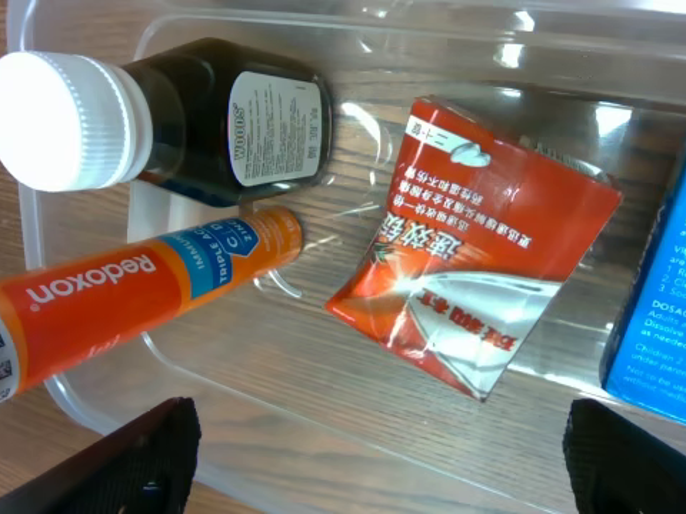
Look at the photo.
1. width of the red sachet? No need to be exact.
~6 cm.
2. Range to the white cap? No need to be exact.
~9 cm.
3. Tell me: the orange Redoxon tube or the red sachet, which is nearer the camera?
The orange Redoxon tube.
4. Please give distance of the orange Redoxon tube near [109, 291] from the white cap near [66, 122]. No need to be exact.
~5 cm.
